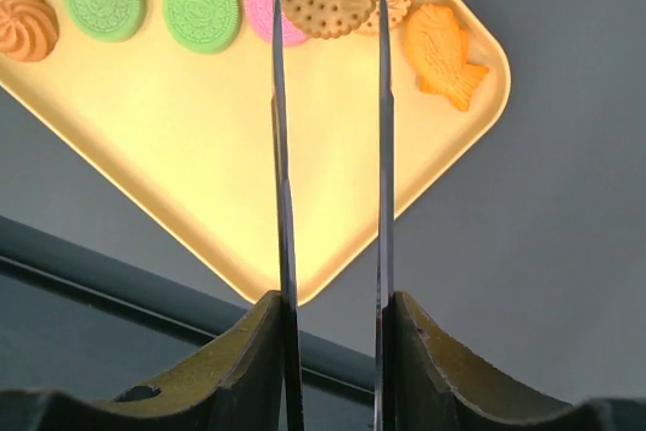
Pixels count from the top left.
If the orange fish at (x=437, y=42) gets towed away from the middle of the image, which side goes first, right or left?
right

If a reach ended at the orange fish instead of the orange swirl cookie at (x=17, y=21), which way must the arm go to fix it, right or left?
left

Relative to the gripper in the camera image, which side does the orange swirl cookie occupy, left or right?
left

